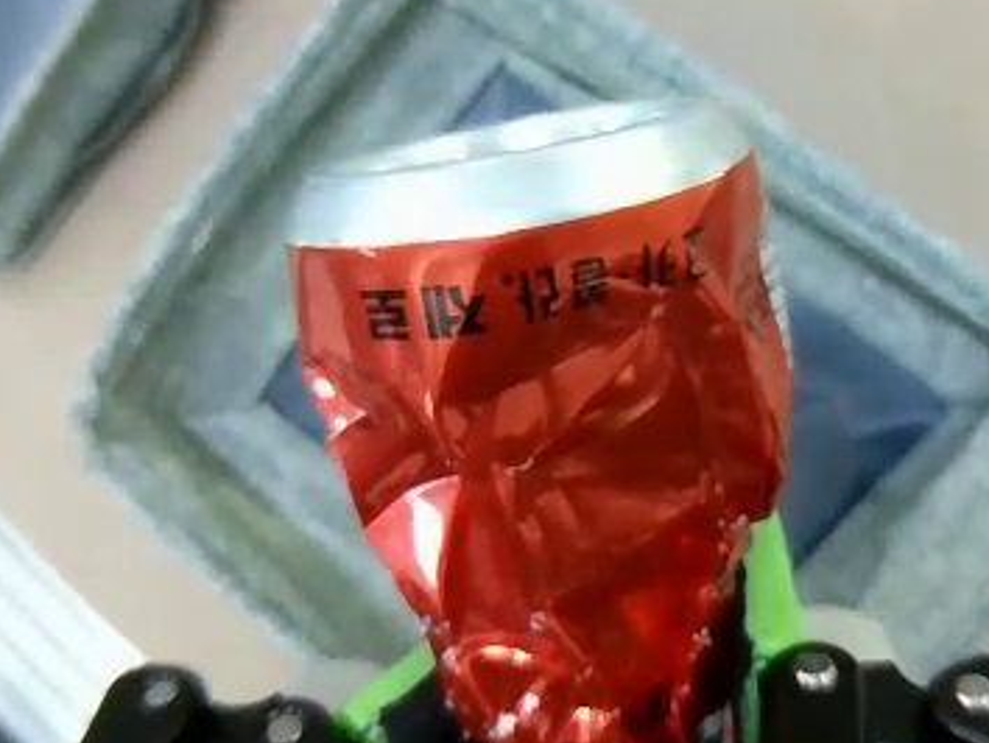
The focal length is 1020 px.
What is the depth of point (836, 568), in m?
0.35
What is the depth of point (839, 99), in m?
0.37
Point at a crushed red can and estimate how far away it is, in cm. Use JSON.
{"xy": [543, 336], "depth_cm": 9.5}
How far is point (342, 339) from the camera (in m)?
0.10
